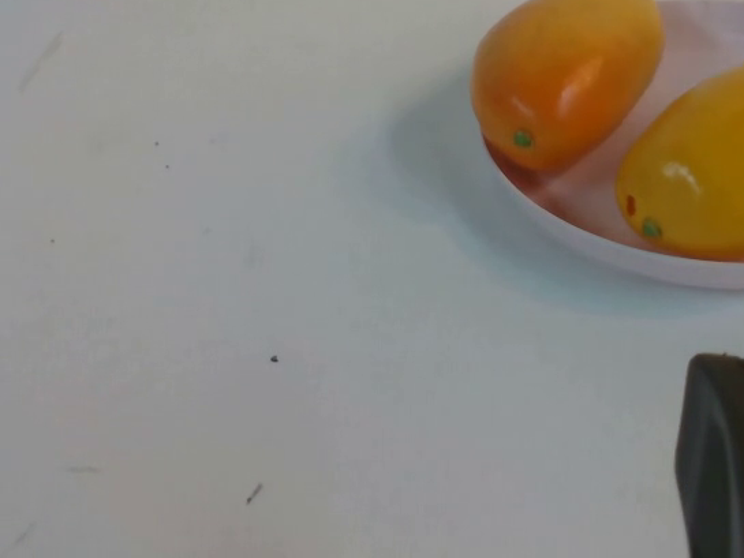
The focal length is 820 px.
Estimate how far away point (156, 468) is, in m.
0.256
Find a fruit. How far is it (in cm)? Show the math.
Pixel: (565, 66)
Edges: (513, 11), (621, 119)
Size in pixels = √((621 − 513)² + (119 − 11)²) = 153 px
Physical size ≈ 6.1 cm
Depth = focal length × physical size ÷ size in pixels = 820 × 6.1 ÷ 153 = 32.7 cm
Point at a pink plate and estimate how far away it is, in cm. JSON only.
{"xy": [714, 36], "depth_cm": 39.7}
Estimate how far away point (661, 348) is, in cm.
26.9
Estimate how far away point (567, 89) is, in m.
0.298
